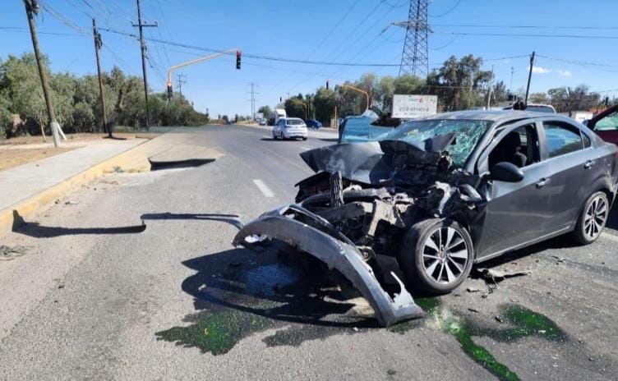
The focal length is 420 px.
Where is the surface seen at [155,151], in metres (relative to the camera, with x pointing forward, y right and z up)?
(19.19, -6.98, 1.78)

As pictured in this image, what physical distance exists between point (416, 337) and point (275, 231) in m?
1.51

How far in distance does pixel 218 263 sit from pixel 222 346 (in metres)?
1.71

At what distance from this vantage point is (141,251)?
5273 mm

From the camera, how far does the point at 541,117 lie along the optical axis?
4.76 meters

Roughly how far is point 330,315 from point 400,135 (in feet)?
8.18

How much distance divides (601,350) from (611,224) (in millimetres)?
4089

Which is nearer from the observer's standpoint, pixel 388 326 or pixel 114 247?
pixel 388 326

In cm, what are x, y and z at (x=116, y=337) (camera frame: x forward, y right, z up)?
(325, -149, -114)

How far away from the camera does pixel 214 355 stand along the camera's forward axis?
2986 mm

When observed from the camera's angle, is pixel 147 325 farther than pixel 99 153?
No

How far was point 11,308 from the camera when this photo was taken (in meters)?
3.77

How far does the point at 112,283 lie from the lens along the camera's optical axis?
4.28 m

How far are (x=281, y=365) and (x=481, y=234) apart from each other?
2.31m

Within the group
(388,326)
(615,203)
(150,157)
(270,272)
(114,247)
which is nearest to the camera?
(388,326)

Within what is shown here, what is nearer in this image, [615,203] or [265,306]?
[265,306]

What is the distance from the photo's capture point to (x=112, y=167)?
13914 mm

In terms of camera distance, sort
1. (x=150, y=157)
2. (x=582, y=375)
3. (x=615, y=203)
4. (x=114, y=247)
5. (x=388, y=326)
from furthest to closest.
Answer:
(x=150, y=157) → (x=615, y=203) → (x=114, y=247) → (x=388, y=326) → (x=582, y=375)

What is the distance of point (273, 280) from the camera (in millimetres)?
4266

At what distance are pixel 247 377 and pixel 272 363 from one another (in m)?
0.21

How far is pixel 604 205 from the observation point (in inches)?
208

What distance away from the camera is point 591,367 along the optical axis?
9.33 ft

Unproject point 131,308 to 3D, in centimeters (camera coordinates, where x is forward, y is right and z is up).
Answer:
(374, -157, -105)
